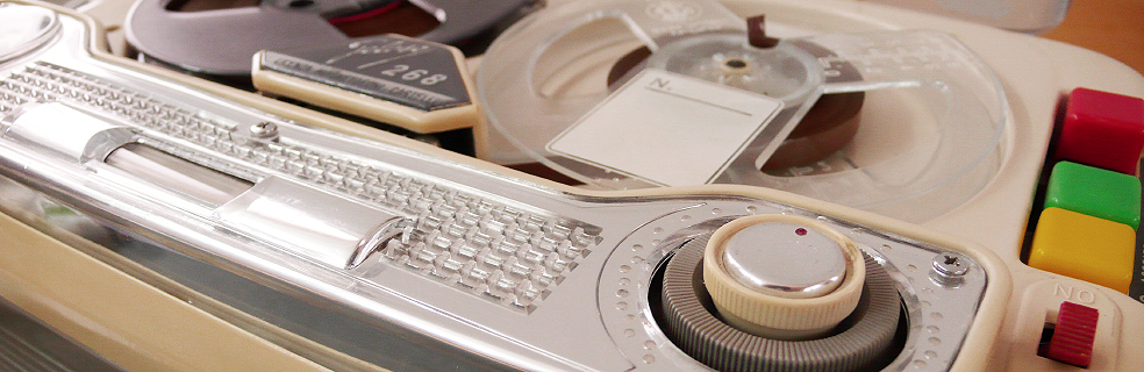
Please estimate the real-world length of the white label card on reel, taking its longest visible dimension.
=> 47 mm.
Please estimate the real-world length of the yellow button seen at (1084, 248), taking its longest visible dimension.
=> 16 mm.
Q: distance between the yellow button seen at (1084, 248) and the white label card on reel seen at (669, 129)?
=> 78 mm.
